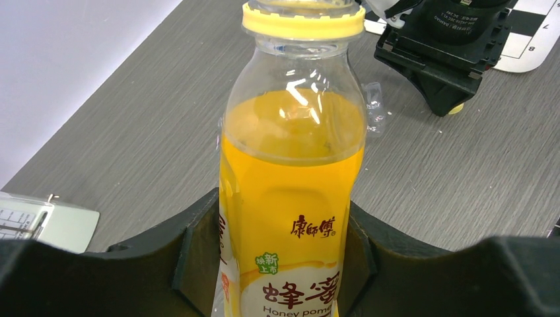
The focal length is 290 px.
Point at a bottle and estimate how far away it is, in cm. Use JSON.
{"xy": [294, 125], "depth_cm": 7.3}
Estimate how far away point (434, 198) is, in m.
0.303
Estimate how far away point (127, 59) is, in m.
0.581
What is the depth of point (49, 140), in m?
0.548
